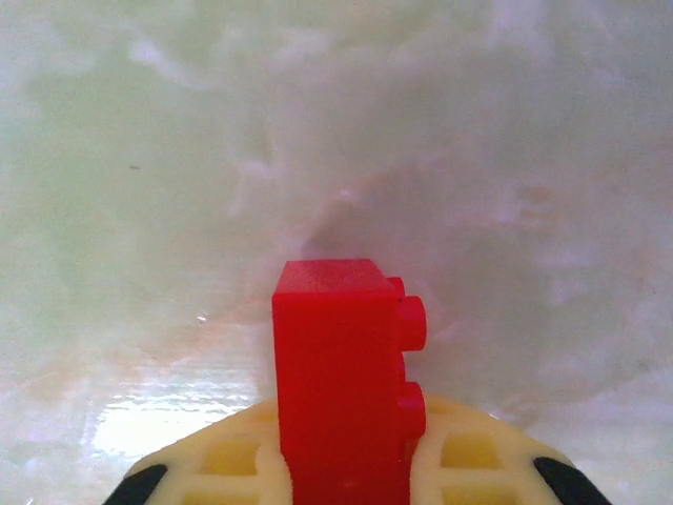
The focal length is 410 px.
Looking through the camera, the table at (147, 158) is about 3.7 in away.
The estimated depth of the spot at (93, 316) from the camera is 4.0 in.
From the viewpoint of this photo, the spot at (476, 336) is 3.8 in away.
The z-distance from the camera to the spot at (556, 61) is 3.4 in.
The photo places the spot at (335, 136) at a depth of 3.6 in.
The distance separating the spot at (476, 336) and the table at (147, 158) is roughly 3.4 in.
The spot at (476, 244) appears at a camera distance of 3.7 in.
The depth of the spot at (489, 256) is 3.7 in.
